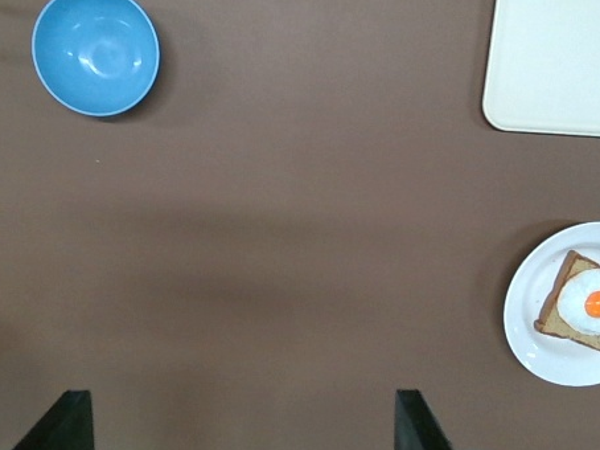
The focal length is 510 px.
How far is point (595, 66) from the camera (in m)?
0.611
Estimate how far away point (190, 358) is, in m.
0.676
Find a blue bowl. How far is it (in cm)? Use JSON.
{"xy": [95, 43], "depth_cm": 57.5}
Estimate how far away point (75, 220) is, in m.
0.632
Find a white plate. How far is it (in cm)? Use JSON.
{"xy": [559, 360], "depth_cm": 67.0}
